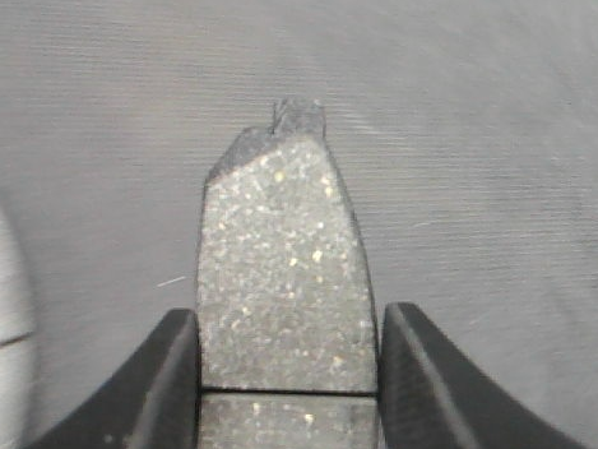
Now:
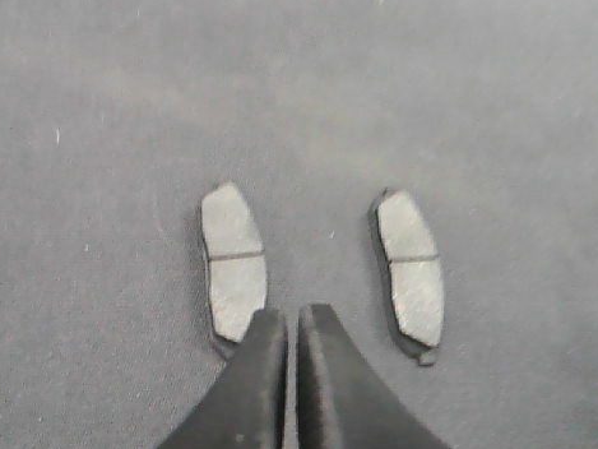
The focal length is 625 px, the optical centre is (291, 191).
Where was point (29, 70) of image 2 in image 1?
out of view
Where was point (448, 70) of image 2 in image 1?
out of view
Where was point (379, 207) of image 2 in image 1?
hidden
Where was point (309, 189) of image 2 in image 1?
[143, 192]
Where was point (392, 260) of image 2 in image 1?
hidden
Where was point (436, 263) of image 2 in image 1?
hidden
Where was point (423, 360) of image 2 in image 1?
out of view
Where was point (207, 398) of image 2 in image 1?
on the gripper
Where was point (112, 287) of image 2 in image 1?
out of view
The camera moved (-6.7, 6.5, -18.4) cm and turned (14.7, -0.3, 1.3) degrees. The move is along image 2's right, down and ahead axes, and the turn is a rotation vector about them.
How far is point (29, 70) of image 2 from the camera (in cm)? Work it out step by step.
Same point in image 1: out of view, so can't triangulate
Estimated depth: about 42.6 cm
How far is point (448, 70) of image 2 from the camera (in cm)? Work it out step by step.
Same point in image 1: out of view, so can't triangulate
Estimated depth: about 50.2 cm
